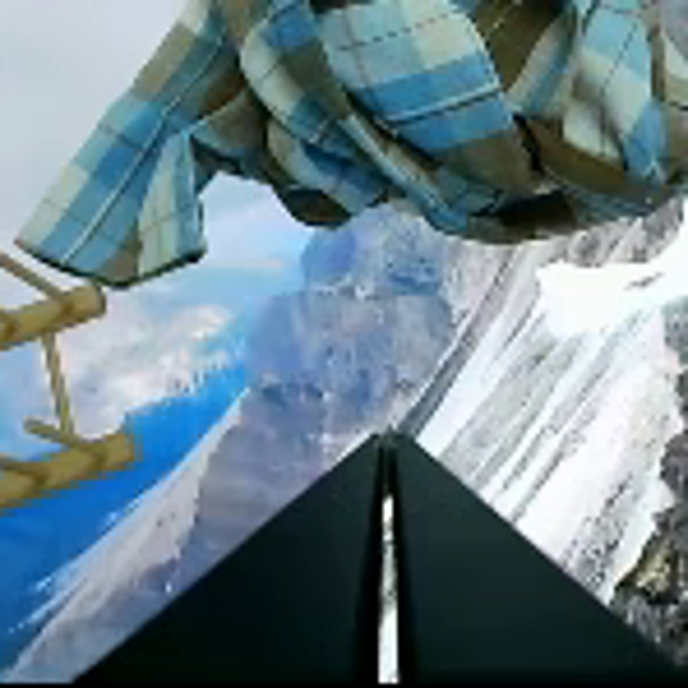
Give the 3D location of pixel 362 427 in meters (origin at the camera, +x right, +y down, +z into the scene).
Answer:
(0.011, 0.049, 0.655)

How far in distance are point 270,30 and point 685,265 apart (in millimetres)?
272

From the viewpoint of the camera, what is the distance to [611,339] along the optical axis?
0.63m

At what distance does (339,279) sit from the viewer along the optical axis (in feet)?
2.26

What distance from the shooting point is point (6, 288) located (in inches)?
28.94

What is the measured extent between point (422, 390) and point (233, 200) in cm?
18.3

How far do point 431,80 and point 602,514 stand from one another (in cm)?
25.1

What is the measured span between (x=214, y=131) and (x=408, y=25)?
153mm

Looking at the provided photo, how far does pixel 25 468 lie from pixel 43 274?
0.428 ft

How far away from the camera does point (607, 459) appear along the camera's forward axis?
0.61 m

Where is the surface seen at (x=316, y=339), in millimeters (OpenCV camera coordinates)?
(-17, -3, 680)

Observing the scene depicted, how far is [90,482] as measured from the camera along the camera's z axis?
2.246 feet

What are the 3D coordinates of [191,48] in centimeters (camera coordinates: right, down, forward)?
(-10.3, -20.0, 74.4)

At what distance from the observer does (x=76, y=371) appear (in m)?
0.71

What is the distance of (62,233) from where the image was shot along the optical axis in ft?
2.33

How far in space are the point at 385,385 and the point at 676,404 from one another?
166 millimetres

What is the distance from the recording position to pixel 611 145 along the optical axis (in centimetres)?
58.5

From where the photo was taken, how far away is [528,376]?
63.9cm
